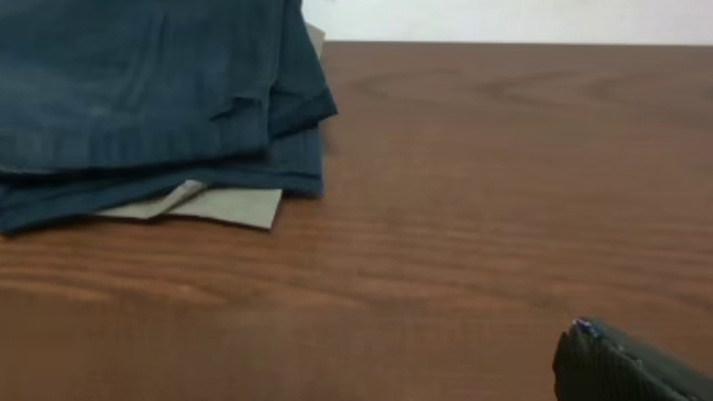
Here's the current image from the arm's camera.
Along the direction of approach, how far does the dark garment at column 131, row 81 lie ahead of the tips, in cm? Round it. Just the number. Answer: 30
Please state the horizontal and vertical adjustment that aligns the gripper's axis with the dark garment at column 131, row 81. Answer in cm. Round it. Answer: 9 left and 7 down
